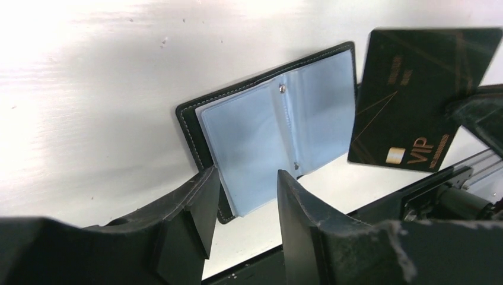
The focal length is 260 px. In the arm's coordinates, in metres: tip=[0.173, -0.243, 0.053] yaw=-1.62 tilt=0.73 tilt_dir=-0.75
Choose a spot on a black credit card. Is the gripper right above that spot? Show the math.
Black credit card: pixel (415, 95)
Going straight down, the gripper lands at: (221, 152)
Error right in the picture ≈ 0.073 m
Error up in the picture ≈ 0.047 m
Picture right, in the arm's axes = (cos(yaw), sin(yaw)) = (cos(-1.62), sin(-1.62)) = (-0.049, -0.999)
Picture up, in the arm's axes = (-sin(yaw), cos(yaw)) = (0.999, -0.049)
Move = error right × picture right + error up × picture up = 0.073 × (-0.049, -0.999) + 0.047 × (0.999, -0.049) = (0.043, -0.075) m
Goal = tip + move = (0.173, -0.243) + (0.043, -0.075) = (0.216, -0.318) m
Distance to move = √(0.043² + (-0.075)²) = 0.086 m
Lined up (within 0.02 m)? 0.086 ≥ 0.02, so no
